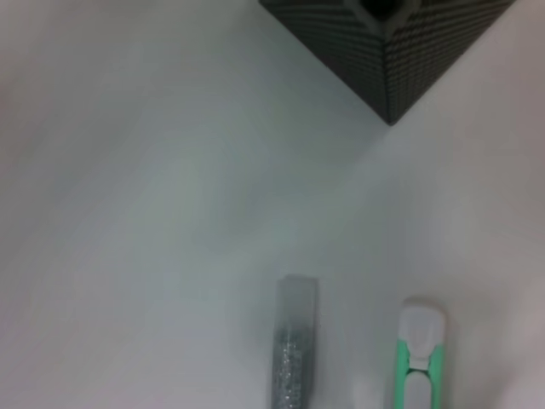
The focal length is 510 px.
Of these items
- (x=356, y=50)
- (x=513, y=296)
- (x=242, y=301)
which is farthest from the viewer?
(x=242, y=301)

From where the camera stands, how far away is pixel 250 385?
201mm

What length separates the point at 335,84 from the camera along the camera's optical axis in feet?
0.640

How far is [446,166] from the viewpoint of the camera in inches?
7.35

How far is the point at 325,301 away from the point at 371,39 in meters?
0.118

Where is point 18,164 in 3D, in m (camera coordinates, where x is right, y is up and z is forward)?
(-0.112, 0.018, 0.224)

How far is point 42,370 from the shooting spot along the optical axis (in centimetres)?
22.0

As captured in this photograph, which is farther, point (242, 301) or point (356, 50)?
point (242, 301)

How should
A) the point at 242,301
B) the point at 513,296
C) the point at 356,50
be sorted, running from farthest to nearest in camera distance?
1. the point at 242,301
2. the point at 513,296
3. the point at 356,50

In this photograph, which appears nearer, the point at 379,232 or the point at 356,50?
the point at 356,50

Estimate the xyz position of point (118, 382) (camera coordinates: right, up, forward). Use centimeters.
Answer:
(-6.5, -7.2, 21.2)

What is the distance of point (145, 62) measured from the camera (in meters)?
0.212

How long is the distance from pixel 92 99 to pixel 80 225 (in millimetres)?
53

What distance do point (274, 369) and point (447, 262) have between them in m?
0.075

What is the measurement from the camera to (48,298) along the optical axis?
0.220 meters

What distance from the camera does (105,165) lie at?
0.215 meters

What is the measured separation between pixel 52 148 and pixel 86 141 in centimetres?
1.6

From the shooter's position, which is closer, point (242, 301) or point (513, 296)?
point (513, 296)

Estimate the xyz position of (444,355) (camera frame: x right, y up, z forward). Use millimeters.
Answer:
(60, -54, 186)

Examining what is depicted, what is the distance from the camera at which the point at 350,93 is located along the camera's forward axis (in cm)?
19.4

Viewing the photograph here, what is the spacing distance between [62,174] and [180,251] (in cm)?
6.2

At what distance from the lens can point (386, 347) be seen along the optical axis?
190 millimetres

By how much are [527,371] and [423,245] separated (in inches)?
2.17
